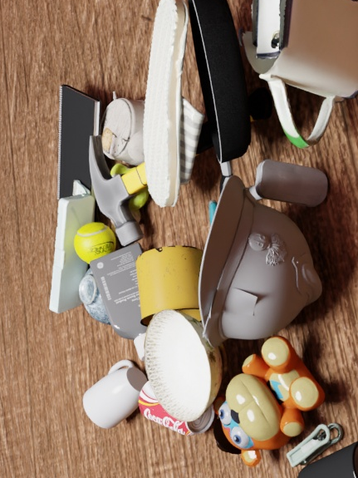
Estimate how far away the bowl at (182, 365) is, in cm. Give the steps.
Edges: (182, 311), (182, 422)
Physical span ≈ 14.4 cm
Span in the image = 422 − 311 = 111 px
Focal length ≈ 760 px
Distance = focal length × physical span / span in the image = 760 × 14.4 / 111 = 98.6 cm
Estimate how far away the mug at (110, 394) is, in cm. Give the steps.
Edges: (89, 419), (142, 371)
Physical span ≈ 11.1 cm
Span in the image = √((142 − 89)² + (419 − 371)²) = 72 px
Distance = focal length × physical span / span in the image = 760 × 11.1 / 72 = 117.2 cm
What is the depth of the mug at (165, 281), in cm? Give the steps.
Edges: (145, 251), (145, 326)
Physical span ≈ 10.4 cm
Span in the image = 326 − 251 = 75 px
Distance = focal length × physical span / span in the image = 760 × 10.4 / 75 = 105.4 cm
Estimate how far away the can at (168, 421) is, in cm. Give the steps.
Edges: (138, 399), (212, 425)
Physical span ≈ 11.0 cm
Span in the image = √((212 − 138)² + (425 − 399)²) = 78 px
Distance = focal length × physical span / span in the image = 760 × 11.0 / 78 = 107.2 cm
